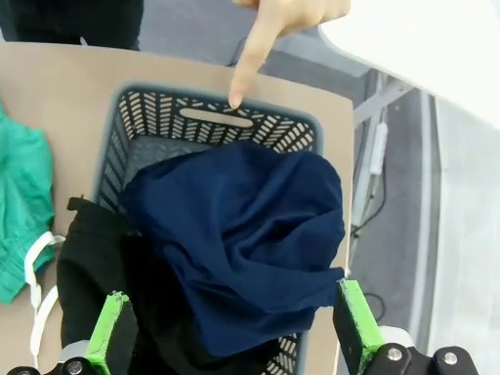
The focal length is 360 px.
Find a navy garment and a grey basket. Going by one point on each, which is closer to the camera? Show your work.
Navy garment: pixel (244, 217), depth: about 28.2 cm
Grey basket: pixel (148, 131), depth: about 43.7 cm
Depths: 28.2 < 43.7
Closer to the camera: navy garment
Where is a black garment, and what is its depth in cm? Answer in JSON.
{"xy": [97, 7], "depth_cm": 54.6}
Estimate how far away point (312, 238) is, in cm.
30.8
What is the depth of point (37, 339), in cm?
38.0
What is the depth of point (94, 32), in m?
0.611
